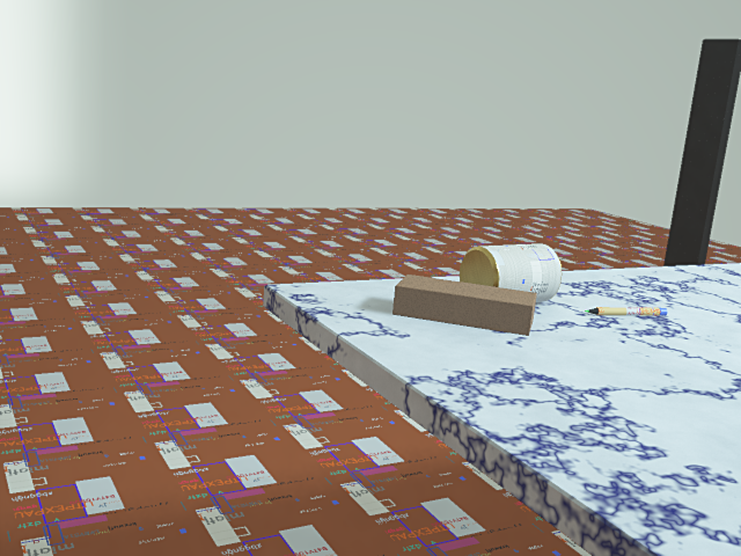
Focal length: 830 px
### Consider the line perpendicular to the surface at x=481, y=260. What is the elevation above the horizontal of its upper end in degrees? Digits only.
1

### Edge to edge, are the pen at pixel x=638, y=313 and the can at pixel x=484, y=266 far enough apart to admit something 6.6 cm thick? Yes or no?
No

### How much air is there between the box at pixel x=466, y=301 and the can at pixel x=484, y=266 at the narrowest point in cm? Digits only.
0.4

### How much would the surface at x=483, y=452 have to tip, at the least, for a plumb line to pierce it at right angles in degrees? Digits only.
90

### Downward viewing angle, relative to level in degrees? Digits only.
14

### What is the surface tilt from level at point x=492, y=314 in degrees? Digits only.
90

